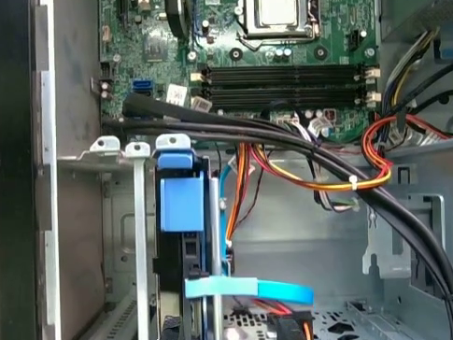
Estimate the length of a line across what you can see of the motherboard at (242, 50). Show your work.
True span ≈ 24.5 cm
Edge pixels: (100, 50), (376, 50)
Apparent span = 376 - 100 = 276 px
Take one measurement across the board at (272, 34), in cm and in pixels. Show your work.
True span ≈ 24.4 cm
Edge pixels: (100, 37), (374, 33)
Apparent span = √((374 - 100)² + (37 - 33)²) = 274 px
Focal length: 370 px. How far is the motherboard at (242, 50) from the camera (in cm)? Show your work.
Distance from the camera = focal length · true span / apparent span = 370 · 24.5 / 276 = 32.8 cm
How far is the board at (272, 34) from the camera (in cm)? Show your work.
Distance from the camera = focal length · true span / apparent span = 370 · 24.4 / 274 = 32.9 cm
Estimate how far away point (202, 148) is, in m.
0.33
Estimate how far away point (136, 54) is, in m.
0.33
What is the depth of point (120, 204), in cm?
33.8
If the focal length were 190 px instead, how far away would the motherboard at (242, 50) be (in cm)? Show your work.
Distance from the camera = focal length · true span / apparent span = 190 · 24.5 / 276 = 16.9 cm
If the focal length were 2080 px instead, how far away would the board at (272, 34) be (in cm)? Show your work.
Distance from the camera = focal length · true span / apparent span = 2080 · 24.4 / 274 = 185.2 cm
